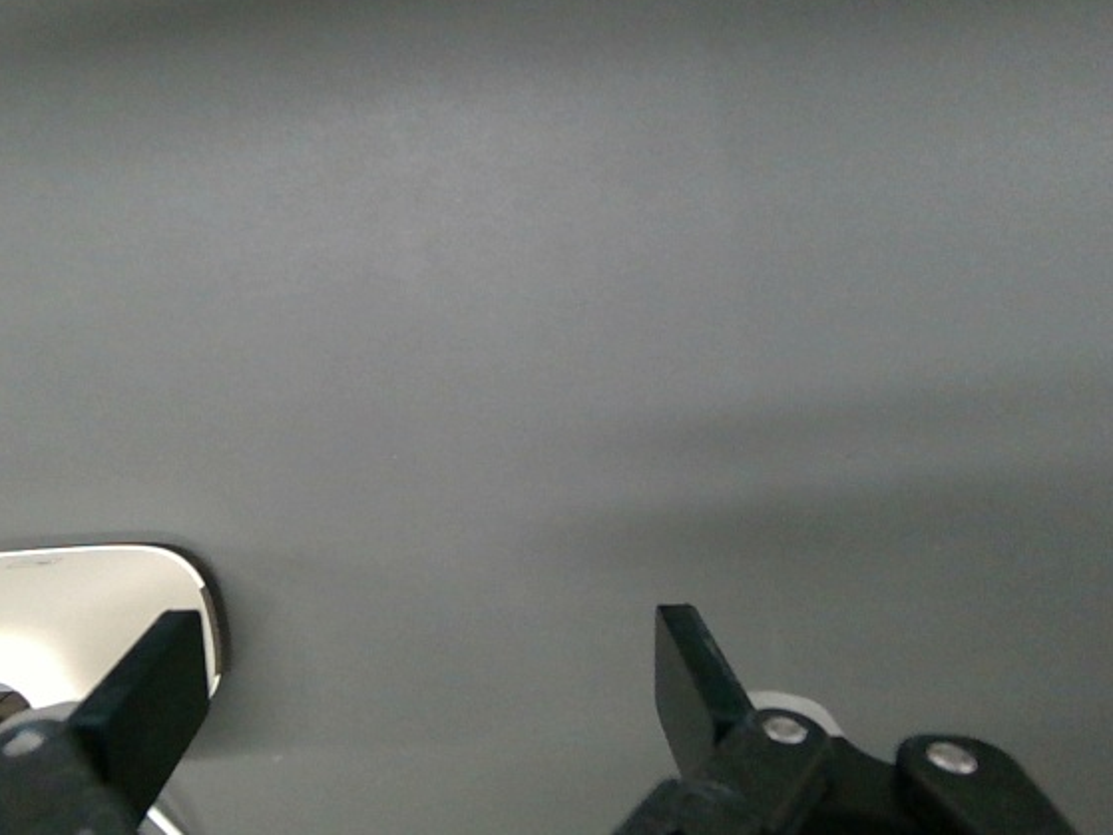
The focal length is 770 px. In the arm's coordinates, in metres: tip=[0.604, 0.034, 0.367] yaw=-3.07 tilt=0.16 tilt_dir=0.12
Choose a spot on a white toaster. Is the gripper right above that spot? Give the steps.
White toaster: pixel (28, 624)
Spot straight below the gripper: (552, 403)
Offset right in the image ≈ -0.301 m
Offset up in the image ≈ -0.115 m
Image right, in the arm's axes = (cos(yaw), sin(yaw)) = (cos(-3.07), sin(-3.07)) = (-0.997, -0.072)
Image up, in the arm's axes = (-sin(yaw), cos(yaw)) = (0.072, -0.997)
Move = offset right × image right + offset up × image up = -0.301 × (-0.997, -0.072) + (-0.115) × (0.072, -0.997) = (0.292, 0.136) m
Goal = tip + move = (0.604, 0.034) + (0.292, 0.136) = (0.896, 0.170) m
Distance to move = √(0.292² + 0.136²) = 0.322 m
Lined up (within 0.02 m)? 0.322 ≥ 0.02, so no
